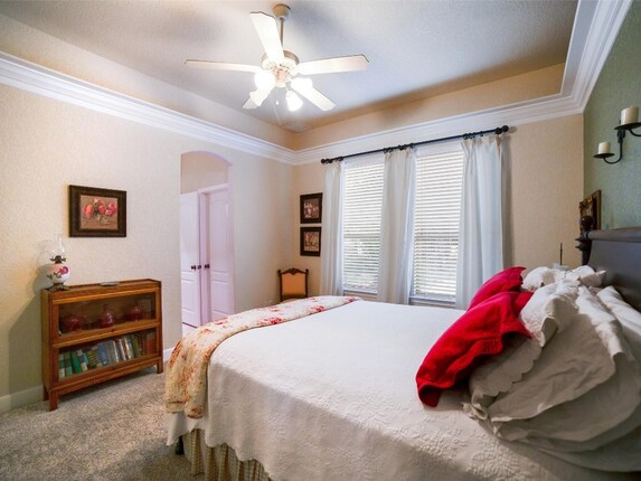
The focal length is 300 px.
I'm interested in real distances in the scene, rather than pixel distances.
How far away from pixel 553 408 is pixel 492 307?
332mm

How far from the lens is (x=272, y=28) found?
70.6 inches

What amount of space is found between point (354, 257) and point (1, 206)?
3.35 meters

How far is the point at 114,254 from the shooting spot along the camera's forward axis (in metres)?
2.90

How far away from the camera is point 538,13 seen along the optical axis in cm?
213

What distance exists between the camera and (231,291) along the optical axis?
3.98 meters

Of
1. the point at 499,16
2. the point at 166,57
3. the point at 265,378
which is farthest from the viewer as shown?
the point at 166,57

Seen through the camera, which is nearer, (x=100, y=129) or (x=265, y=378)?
(x=265, y=378)

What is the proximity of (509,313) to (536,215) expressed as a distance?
95.5 inches

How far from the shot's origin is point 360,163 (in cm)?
395

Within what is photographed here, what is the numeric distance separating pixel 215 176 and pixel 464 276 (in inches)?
145

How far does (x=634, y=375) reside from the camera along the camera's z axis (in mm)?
704

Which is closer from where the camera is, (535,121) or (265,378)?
(265,378)

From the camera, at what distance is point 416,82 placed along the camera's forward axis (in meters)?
3.11

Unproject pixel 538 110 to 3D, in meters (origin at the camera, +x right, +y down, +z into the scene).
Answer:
(2.11, -1.26, 2.80)

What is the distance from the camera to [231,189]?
3.90m

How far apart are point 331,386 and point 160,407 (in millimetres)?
1856

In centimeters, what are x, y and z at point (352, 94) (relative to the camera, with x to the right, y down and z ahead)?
(38, -167, 340)

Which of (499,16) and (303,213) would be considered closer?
(499,16)

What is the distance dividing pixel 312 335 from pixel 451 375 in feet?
2.95

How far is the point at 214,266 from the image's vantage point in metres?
4.51

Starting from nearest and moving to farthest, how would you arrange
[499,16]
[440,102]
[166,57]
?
1. [499,16]
2. [166,57]
3. [440,102]

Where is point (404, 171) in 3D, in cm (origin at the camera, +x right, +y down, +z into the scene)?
(100, -82, 350)
